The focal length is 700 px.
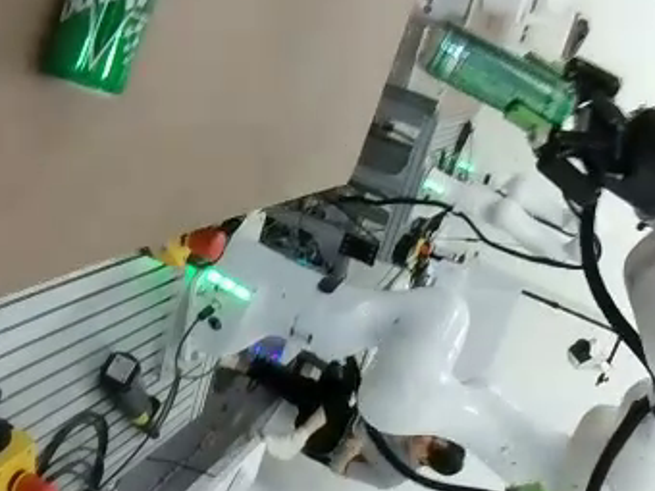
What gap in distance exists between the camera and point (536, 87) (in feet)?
1.890

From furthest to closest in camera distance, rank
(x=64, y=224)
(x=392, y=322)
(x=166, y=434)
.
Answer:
(x=166, y=434) > (x=392, y=322) > (x=64, y=224)

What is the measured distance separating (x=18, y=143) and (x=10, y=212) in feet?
0.154

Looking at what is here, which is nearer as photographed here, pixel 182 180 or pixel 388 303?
pixel 182 180

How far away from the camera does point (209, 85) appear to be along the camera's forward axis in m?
0.592

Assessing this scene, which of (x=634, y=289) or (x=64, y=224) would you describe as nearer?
(x=64, y=224)

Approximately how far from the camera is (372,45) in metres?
0.971

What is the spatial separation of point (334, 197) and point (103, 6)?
98.11 inches

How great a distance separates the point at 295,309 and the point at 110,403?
294 mm

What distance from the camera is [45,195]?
0.444 metres

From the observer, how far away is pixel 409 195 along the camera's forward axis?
2.691m

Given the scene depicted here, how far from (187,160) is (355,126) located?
48.9cm

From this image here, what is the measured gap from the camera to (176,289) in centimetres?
98.1

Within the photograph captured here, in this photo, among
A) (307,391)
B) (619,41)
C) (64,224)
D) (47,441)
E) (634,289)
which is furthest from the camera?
(619,41)

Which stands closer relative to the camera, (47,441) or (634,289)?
(634,289)

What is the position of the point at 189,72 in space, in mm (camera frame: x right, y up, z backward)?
(-111, 143, -553)

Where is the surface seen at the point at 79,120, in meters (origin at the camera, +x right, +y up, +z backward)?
(-0.165, 0.087, -0.446)

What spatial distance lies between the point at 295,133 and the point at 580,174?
1.168 ft

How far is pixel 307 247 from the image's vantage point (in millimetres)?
2976

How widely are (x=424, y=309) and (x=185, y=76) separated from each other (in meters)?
0.527

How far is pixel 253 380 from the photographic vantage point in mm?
3476

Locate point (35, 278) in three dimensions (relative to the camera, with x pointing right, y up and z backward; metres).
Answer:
(-0.208, -0.020, -0.468)

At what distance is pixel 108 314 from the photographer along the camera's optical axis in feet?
2.732
